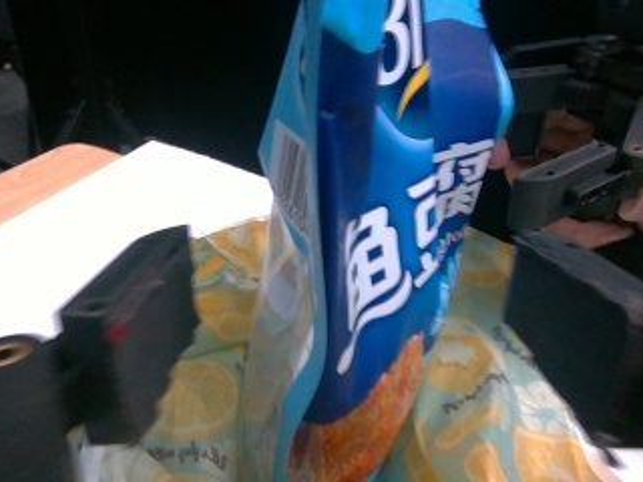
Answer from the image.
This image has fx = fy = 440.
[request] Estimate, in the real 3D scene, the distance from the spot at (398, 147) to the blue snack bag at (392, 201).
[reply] 1.5 cm.
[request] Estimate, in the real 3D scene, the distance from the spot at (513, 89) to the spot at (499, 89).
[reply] 5.7 cm.
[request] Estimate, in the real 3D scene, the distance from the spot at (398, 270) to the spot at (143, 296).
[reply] 8.3 cm.
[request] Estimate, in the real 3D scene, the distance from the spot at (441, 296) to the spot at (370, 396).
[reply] 5.8 cm.
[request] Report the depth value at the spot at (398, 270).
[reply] 13.4 cm.
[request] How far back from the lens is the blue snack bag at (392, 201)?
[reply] 12.6 cm.
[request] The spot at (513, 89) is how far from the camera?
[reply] 21.7 cm.
